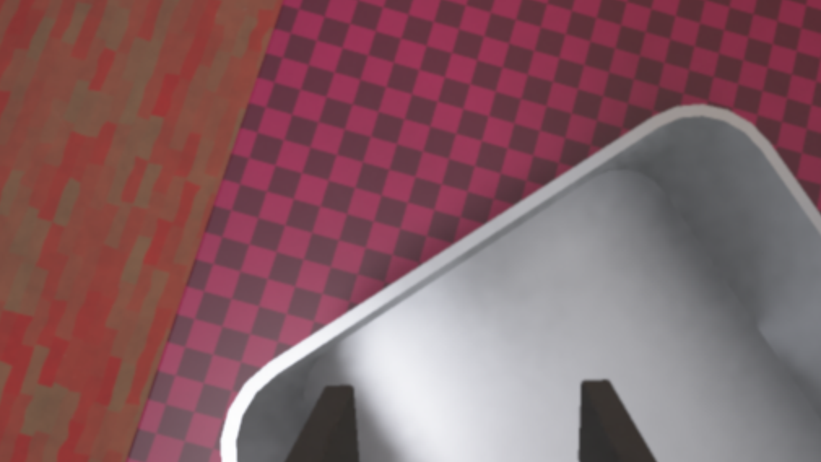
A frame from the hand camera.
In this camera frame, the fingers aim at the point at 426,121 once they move up.
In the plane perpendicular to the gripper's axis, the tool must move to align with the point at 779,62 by 6.2 inches to the right and 3.9 inches up.
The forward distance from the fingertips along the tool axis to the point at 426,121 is 5.5 inches.
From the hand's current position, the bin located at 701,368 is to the right.
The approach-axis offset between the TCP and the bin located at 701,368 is 4.1 inches.
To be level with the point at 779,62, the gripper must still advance 6.1 inches.
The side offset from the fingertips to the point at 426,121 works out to 0.7 inches to the left.
